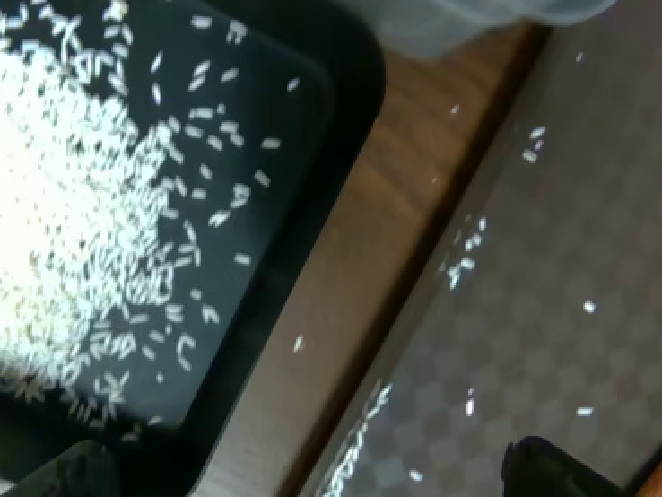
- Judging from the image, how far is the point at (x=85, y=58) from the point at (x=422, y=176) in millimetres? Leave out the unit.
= 136
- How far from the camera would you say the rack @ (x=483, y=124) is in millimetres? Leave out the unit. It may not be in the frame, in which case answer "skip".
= skip
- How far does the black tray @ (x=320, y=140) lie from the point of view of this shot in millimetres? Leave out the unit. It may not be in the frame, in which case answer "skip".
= 228
